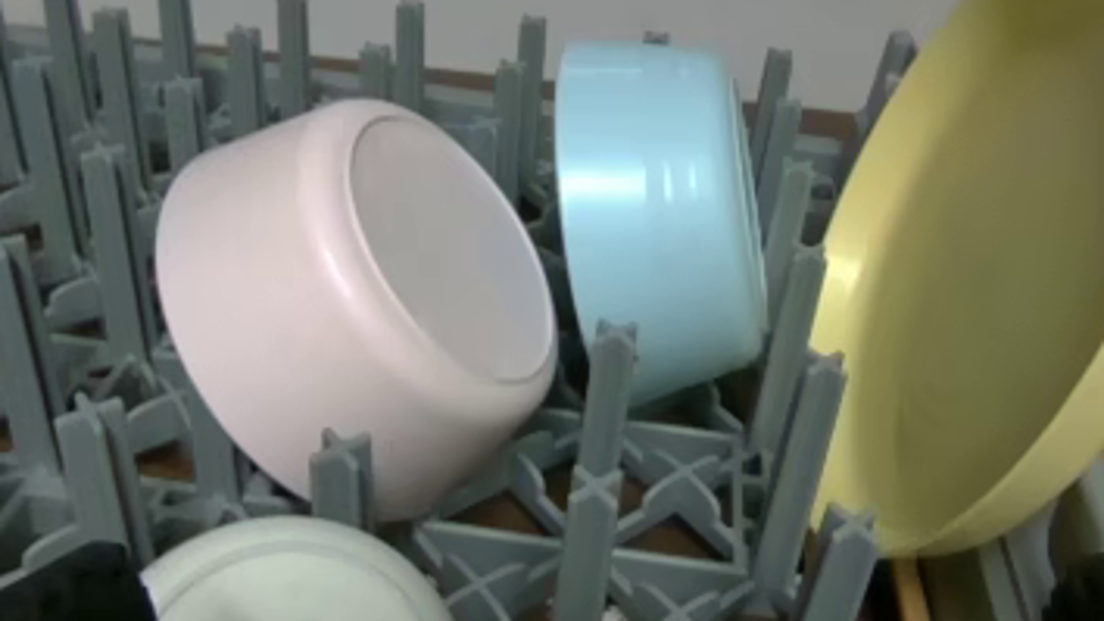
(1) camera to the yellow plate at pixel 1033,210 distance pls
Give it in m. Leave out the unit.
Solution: 0.281
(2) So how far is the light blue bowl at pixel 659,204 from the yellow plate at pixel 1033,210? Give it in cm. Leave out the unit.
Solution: 10.4
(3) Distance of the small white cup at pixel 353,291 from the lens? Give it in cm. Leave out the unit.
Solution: 23.4
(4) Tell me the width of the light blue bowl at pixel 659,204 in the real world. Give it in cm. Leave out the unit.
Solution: 5.5
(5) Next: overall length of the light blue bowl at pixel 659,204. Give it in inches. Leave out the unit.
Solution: 4.0
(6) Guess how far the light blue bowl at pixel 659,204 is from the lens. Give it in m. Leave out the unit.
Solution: 0.279
